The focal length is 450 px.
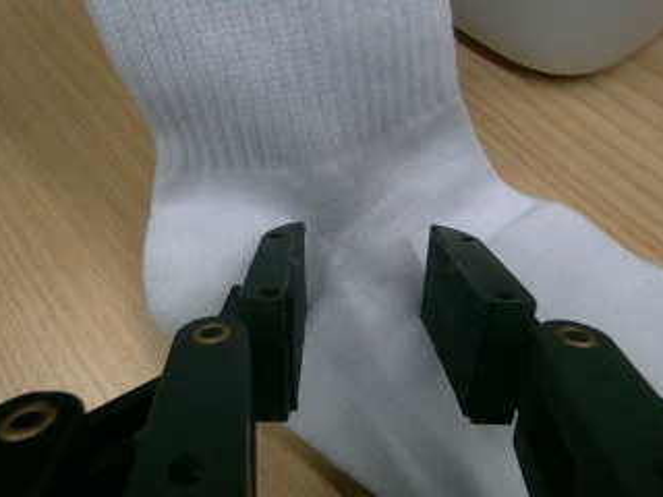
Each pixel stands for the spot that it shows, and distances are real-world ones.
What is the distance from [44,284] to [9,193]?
0.110 ft

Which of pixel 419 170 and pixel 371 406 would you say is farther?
pixel 419 170

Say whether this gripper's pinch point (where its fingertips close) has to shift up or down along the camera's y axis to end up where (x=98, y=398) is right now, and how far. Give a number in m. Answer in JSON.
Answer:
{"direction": "down", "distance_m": 0.028}

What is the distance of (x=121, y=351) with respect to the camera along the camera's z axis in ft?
0.354

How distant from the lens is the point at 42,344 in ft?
0.355

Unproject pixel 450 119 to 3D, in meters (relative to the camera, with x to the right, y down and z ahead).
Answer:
(0.031, -0.034, 0.119)

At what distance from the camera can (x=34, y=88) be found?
146 mm

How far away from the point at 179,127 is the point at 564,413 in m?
0.095

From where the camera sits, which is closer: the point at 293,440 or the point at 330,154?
the point at 293,440

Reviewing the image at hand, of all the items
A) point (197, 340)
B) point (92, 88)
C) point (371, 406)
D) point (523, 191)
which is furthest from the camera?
point (92, 88)

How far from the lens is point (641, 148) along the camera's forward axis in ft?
0.452

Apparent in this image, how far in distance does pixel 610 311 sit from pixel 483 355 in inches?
1.82

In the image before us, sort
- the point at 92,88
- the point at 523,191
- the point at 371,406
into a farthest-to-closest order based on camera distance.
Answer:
the point at 92,88 > the point at 523,191 > the point at 371,406

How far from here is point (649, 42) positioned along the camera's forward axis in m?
0.159

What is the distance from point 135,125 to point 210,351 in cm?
10.2

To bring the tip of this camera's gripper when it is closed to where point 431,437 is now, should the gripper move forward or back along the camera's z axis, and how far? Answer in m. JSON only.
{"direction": "back", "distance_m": 0.027}

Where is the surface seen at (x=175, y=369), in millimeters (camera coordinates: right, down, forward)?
(-21, 16, 61)

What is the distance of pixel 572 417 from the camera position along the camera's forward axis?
5.5 cm

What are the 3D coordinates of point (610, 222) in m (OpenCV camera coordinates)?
(0.077, -0.007, 0.124)

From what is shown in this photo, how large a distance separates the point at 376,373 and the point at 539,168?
0.083 m

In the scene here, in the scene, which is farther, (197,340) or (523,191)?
(523,191)

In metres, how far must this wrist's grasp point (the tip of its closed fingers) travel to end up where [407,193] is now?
0.025

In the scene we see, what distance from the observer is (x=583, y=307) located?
10.0cm

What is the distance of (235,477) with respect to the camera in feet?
0.148

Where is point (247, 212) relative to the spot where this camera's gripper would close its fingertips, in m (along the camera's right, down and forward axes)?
(-0.029, -0.016, 0.002)

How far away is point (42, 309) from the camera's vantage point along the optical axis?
0.112 metres
